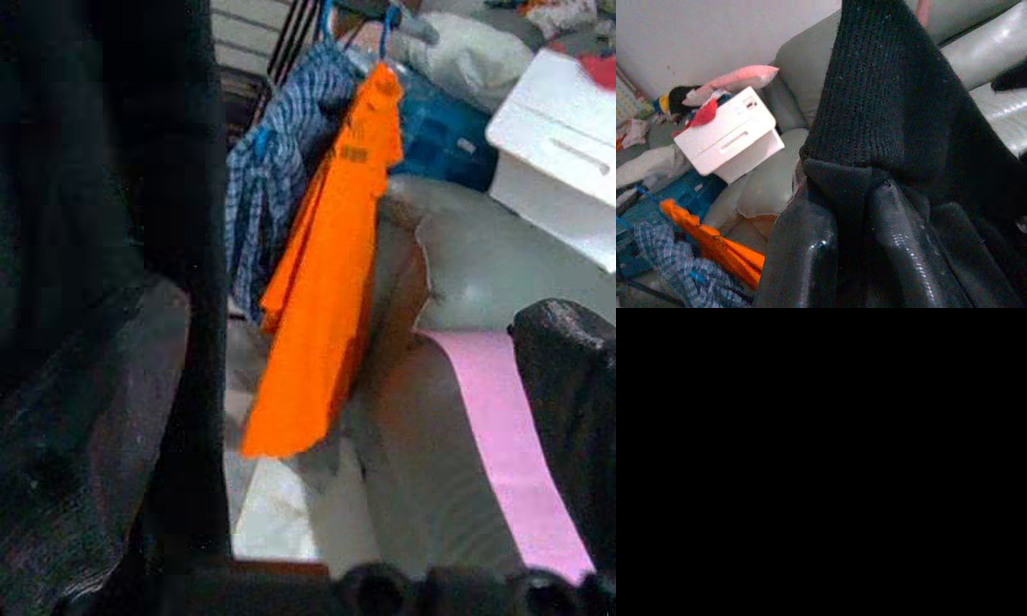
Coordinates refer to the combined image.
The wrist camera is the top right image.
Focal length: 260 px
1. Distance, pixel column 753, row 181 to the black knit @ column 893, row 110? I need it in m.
0.881 meters.
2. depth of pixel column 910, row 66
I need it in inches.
3.1 inches.
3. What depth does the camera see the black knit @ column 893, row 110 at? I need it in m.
0.077 meters.
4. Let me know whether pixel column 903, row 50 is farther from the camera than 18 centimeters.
No.
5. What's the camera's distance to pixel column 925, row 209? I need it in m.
0.100 meters.
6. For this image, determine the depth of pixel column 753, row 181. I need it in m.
0.909 meters.
